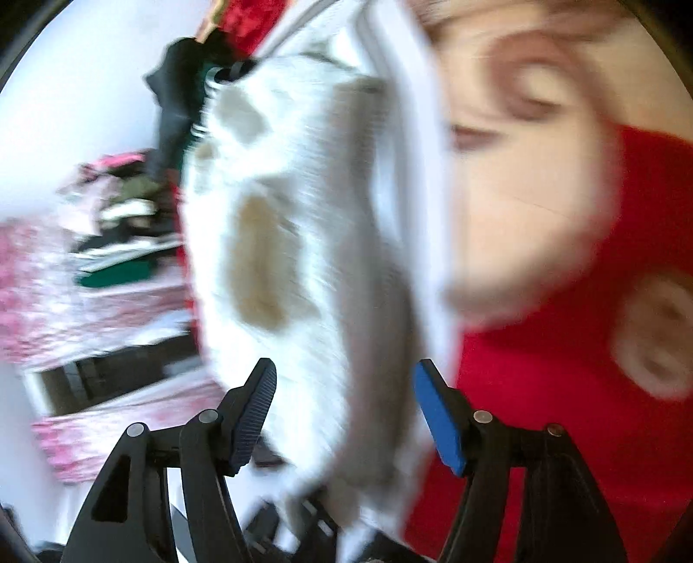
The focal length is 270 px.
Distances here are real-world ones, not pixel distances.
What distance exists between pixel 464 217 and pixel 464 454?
0.356 feet

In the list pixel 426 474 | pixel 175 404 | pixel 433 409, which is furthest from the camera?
pixel 175 404

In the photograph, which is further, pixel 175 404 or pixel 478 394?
pixel 175 404

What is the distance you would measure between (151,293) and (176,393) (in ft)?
2.980

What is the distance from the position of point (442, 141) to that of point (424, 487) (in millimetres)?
271

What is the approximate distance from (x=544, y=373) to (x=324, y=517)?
233 millimetres

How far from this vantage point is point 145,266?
149.4 centimetres

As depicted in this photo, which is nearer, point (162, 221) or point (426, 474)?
point (426, 474)

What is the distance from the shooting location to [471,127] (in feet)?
0.355

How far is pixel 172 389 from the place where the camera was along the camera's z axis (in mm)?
1874

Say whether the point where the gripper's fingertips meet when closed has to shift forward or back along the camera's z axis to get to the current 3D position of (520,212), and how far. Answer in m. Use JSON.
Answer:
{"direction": "back", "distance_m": 0.031}

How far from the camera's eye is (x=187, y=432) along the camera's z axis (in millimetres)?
60

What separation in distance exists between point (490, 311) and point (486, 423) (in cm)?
7.5

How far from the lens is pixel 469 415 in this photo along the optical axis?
0.073 meters

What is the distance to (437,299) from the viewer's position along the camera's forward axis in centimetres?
14.6

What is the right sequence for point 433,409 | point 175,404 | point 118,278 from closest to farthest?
point 433,409 → point 118,278 → point 175,404

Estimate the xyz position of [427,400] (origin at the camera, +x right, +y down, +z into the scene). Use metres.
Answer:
(0.033, 0.042, 0.096)

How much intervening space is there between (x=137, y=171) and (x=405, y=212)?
7.072ft

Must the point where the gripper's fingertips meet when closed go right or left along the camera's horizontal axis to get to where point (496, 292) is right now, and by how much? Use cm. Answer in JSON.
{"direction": "right", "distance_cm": 7.6}

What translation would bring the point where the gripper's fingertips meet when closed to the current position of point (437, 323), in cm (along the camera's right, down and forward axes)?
(5.4, -1.9, 2.1)

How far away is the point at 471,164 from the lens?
11.1cm

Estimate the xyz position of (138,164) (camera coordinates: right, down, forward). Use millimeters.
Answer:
(-1522, -959, 1346)

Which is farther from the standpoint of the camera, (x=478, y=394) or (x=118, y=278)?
(x=118, y=278)

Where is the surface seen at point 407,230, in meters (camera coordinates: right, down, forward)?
(0.037, -0.038, 0.151)

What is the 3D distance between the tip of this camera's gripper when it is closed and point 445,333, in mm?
63

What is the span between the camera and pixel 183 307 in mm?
1840

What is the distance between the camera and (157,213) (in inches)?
58.19
